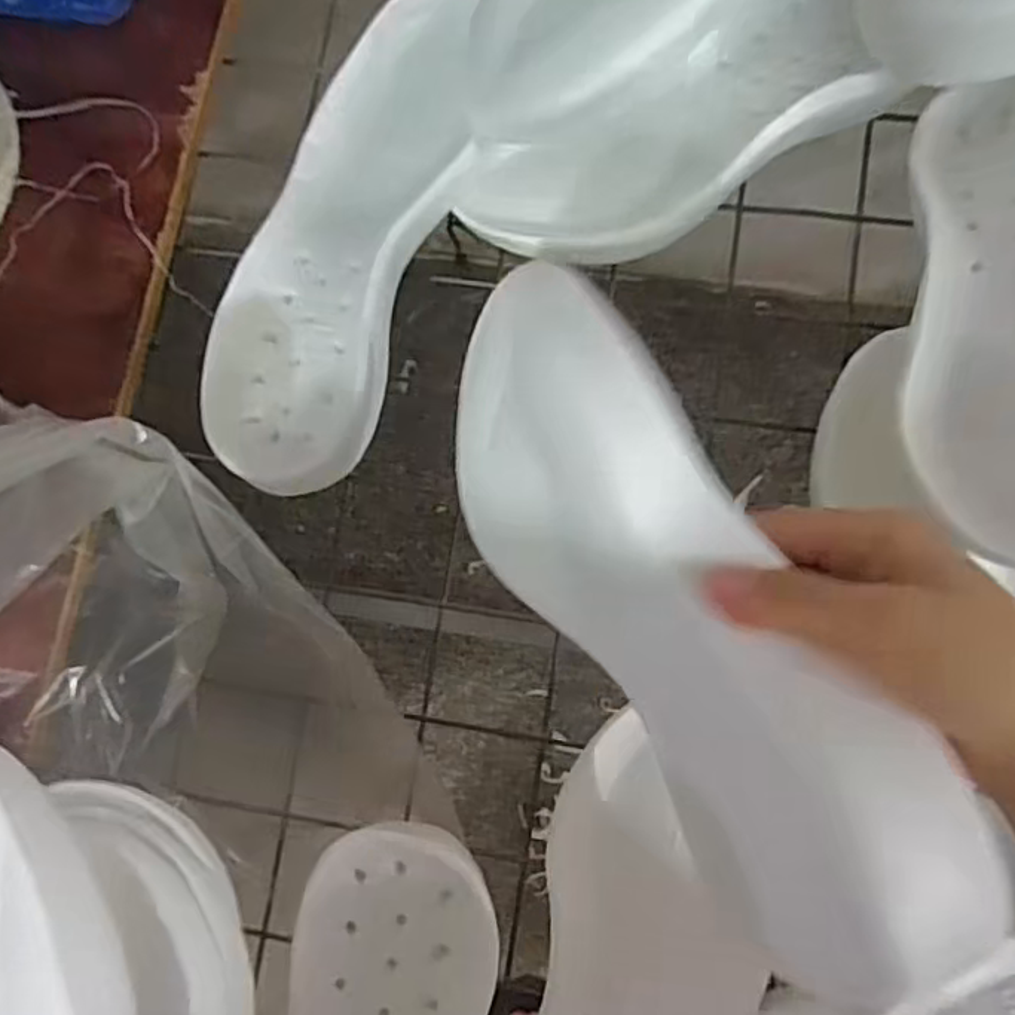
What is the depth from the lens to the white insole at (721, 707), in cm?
31.4
